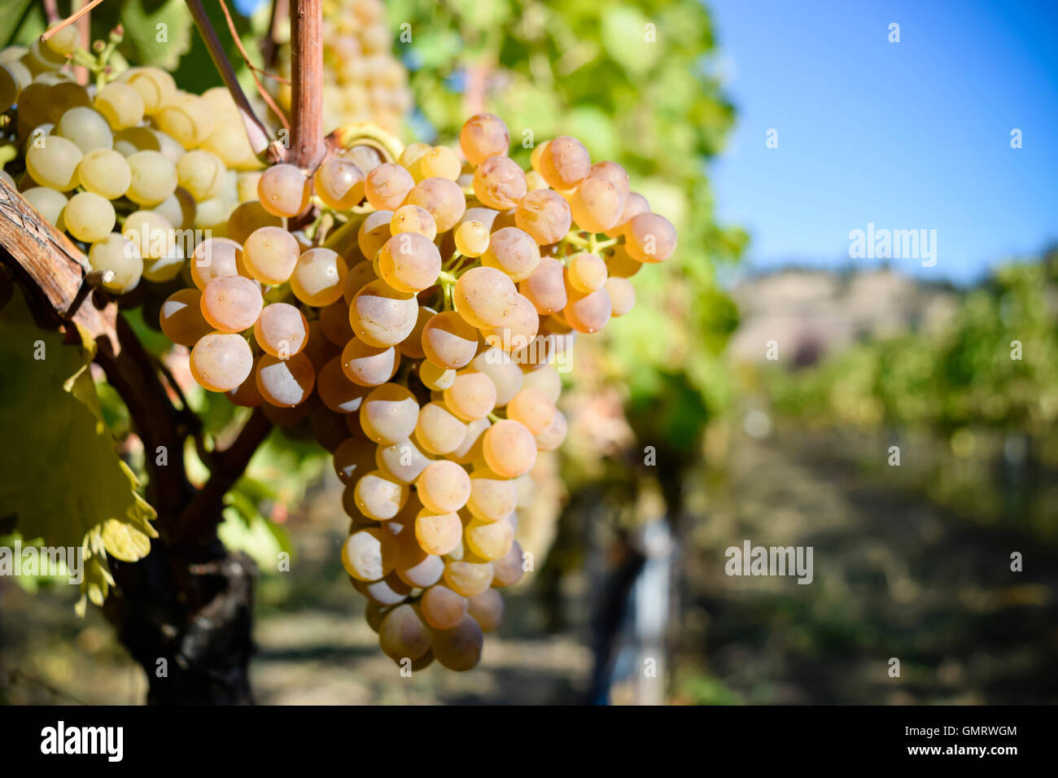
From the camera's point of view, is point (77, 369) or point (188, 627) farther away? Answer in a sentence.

Point (188, 627) is further.

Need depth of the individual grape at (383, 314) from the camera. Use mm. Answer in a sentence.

I'd estimate 213 mm.

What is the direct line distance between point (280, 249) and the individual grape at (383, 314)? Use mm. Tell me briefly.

Looks like 30 mm.

